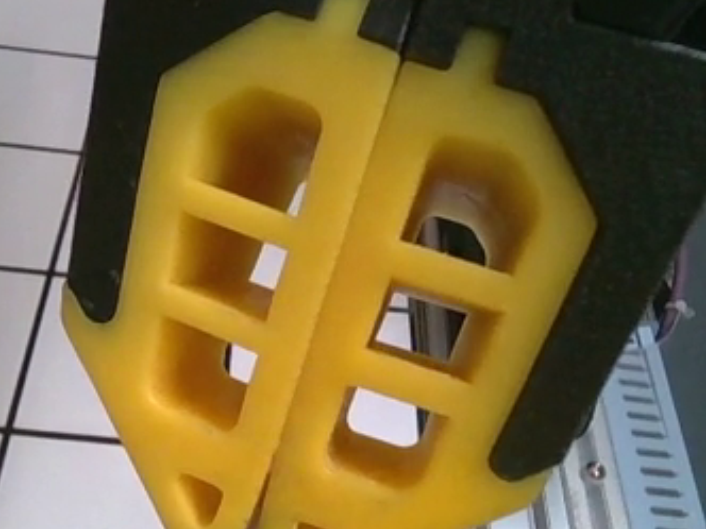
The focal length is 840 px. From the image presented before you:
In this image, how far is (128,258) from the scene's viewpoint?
8.1cm

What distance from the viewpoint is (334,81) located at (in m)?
0.073

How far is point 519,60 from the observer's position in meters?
0.070

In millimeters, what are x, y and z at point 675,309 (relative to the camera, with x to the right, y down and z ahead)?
(186, 27, 508)

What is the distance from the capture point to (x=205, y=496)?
0.091m

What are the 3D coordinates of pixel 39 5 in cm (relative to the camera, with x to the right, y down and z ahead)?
(-23.0, -19.0, 60.9)

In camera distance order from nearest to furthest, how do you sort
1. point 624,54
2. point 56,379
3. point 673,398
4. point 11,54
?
point 624,54, point 56,379, point 673,398, point 11,54

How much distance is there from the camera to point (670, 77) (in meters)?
0.069

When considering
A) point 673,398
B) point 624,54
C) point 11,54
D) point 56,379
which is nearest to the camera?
point 624,54

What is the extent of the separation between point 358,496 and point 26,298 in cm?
38.6

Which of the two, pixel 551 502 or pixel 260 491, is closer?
pixel 260 491

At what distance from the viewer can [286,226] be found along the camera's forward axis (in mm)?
77

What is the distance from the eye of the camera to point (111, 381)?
8.6 centimetres

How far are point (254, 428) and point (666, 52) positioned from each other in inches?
1.95

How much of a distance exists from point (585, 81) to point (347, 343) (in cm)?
3.1

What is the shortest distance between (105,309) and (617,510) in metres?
0.382

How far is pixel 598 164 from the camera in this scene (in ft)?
0.234

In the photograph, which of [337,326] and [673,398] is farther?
[673,398]

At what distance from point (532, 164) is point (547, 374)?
19mm

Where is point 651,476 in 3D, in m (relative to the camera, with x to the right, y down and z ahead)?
(0.150, 0.107, 0.432)

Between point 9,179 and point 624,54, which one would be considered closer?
point 624,54

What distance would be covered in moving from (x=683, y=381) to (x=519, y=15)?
1.481 ft

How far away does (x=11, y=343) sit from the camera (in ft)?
1.344
